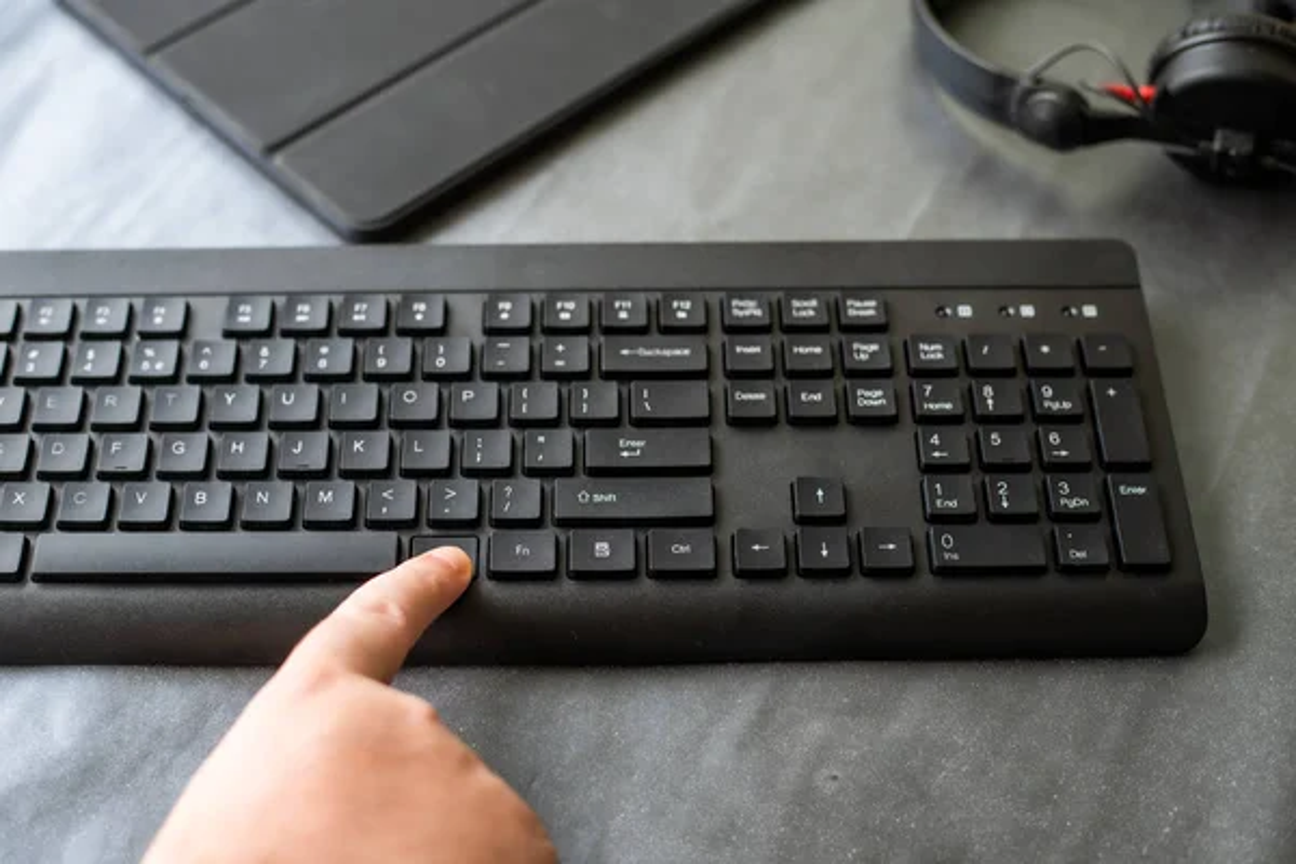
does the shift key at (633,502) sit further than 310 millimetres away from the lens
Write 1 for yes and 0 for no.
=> 1
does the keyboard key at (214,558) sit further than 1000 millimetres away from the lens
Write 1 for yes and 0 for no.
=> 0
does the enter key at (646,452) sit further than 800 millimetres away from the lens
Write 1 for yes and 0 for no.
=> 0
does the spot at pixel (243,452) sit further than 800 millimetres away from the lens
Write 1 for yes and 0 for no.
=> 0
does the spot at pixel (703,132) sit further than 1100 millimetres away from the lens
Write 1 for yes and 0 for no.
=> 0
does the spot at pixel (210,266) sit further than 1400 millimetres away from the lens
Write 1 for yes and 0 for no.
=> 0
